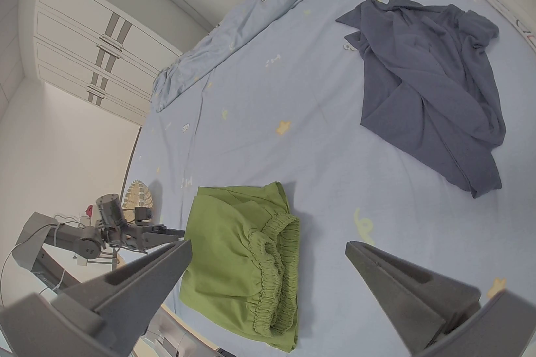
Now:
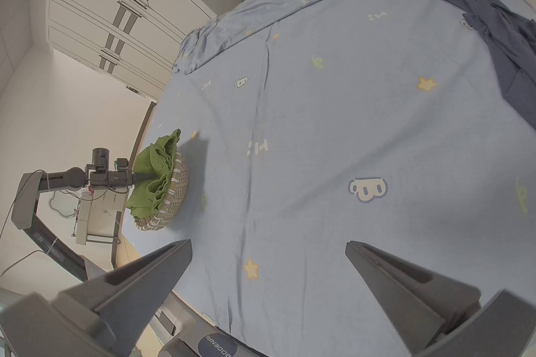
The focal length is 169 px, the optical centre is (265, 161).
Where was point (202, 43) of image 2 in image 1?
[167, 84]
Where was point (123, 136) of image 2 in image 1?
[118, 159]
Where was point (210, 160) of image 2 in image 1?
[165, 190]
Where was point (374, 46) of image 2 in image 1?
[259, 95]
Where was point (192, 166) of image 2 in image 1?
[156, 194]
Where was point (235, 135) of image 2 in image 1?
[177, 172]
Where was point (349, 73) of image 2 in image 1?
[237, 123]
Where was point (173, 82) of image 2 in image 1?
[150, 117]
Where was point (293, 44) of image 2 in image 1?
[216, 95]
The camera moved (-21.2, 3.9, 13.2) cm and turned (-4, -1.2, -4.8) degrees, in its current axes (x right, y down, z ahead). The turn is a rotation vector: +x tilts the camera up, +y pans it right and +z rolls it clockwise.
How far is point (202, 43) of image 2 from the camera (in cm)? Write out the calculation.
Same point in image 1: (167, 84)
Lens distortion: too large to triangulate
Estimated depth ~ 75.8 cm
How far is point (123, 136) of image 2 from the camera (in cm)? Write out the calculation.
Same point in image 1: (118, 159)
Lens distortion: too large to triangulate
Estimated depth ~ 236.3 cm
